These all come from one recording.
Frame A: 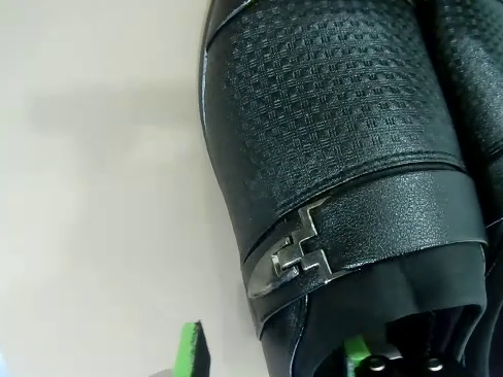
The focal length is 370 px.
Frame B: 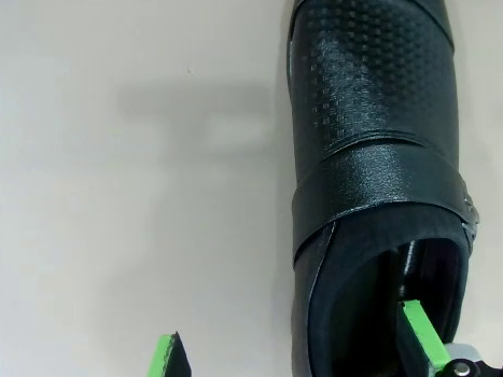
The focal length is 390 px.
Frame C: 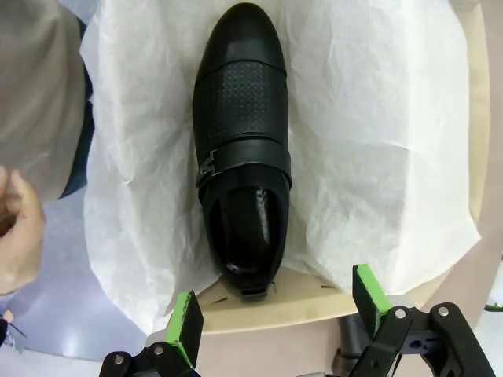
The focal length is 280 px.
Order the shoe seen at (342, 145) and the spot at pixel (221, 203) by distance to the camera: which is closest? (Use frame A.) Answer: The shoe seen at (342, 145), it seems.
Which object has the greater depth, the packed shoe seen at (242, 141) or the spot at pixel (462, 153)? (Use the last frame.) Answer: The spot at pixel (462, 153) is more distant.
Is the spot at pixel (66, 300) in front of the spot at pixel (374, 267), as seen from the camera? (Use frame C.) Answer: no
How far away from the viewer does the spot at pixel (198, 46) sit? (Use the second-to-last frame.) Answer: That's 19.1 cm.
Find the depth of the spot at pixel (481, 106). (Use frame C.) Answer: Roughly 27.1 cm.
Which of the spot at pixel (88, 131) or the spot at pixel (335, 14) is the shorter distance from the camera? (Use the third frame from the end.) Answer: The spot at pixel (335, 14) is in front.
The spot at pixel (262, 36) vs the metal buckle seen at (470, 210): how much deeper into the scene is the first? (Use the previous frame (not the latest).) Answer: by 5.8 cm
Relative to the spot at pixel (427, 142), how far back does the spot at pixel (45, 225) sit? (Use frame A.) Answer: My estimate is 4.9 cm.
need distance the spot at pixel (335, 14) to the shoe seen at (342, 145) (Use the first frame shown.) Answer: I'd say 4.9 cm.
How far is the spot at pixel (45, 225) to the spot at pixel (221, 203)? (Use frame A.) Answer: Roughly 8.4 cm.
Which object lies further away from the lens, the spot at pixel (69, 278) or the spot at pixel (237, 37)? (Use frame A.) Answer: The spot at pixel (69, 278) is further.
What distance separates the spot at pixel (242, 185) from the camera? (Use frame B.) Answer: It's about 20.8 cm away.
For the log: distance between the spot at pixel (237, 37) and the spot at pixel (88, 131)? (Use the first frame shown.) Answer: Roughly 7.5 cm in a straight line.
